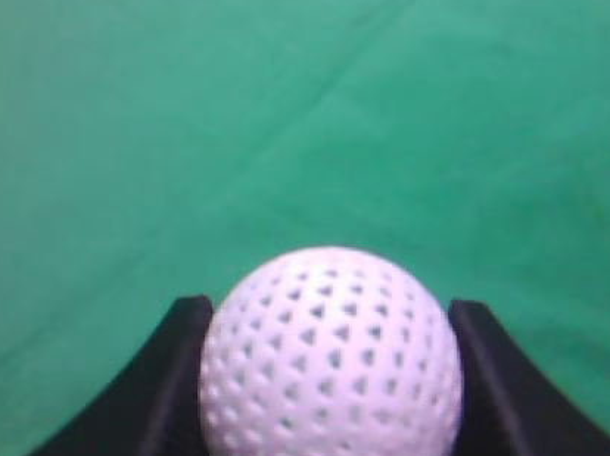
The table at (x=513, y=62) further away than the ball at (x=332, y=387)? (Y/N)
Y
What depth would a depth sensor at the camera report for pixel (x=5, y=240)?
10.6 inches
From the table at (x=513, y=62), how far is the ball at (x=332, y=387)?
8.9 inches
